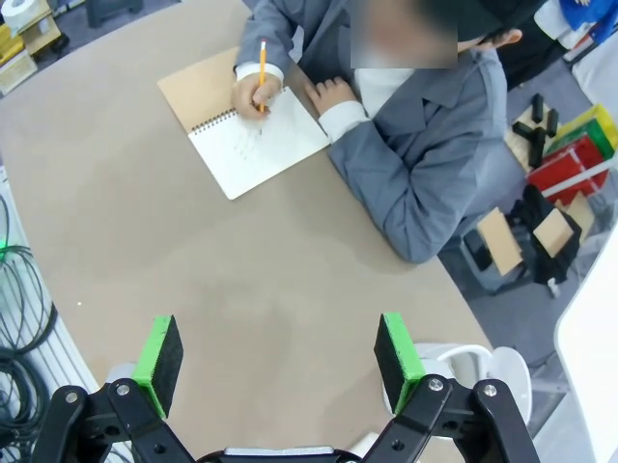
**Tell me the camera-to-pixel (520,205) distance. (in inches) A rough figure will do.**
53 inches

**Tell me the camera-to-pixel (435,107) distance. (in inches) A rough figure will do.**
19 inches

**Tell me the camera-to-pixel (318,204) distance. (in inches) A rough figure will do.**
23 inches

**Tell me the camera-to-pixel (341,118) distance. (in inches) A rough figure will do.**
23 inches

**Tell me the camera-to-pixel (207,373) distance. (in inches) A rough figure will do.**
19 inches

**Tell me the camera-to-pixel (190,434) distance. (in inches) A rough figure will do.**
18 inches

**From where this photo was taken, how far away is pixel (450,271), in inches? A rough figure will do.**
50 inches

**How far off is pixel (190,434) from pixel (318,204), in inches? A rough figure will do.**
17 inches

